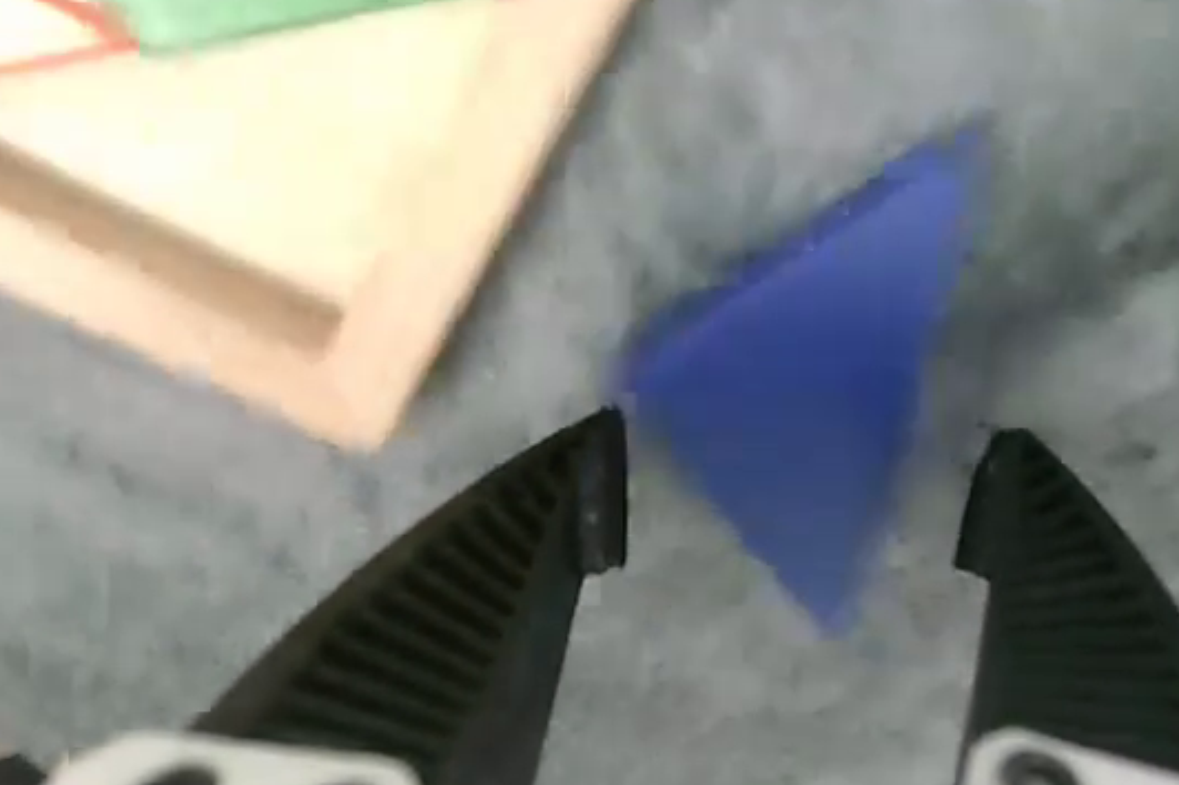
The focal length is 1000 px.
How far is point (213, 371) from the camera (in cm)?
11.3
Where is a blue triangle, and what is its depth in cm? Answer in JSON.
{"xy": [776, 384], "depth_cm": 11.4}
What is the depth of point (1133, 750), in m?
0.077
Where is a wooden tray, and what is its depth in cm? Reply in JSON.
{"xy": [275, 213], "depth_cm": 11.3}
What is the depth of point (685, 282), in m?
0.119
